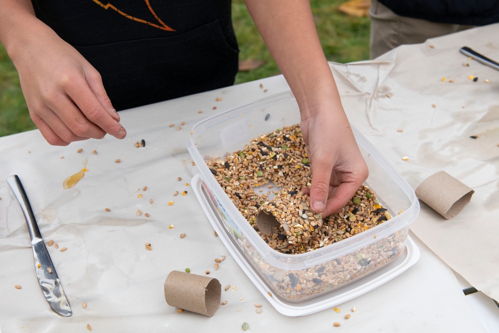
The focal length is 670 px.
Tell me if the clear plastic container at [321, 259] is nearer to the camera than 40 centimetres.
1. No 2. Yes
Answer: 1
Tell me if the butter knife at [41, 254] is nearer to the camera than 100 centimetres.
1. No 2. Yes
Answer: 2
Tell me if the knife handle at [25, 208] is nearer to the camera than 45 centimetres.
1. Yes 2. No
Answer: 2
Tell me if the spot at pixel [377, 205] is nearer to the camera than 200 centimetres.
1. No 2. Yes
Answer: 2
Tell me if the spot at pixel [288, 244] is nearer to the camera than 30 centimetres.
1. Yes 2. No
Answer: 2
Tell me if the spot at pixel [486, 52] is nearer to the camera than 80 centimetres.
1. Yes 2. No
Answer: 2
